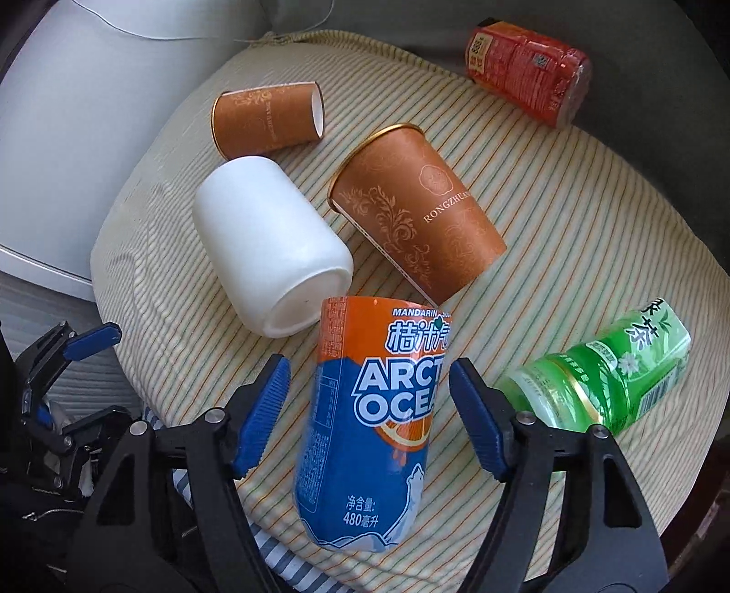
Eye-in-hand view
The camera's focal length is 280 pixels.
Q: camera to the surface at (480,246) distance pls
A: About 12.0 centimeters.
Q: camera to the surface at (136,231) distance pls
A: About 25.4 centimeters.
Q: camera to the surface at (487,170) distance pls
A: About 18.3 centimeters.
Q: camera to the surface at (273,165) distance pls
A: About 15.8 centimeters.
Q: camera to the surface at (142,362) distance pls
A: About 20.6 centimeters.
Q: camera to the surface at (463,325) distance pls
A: About 16.2 centimeters.
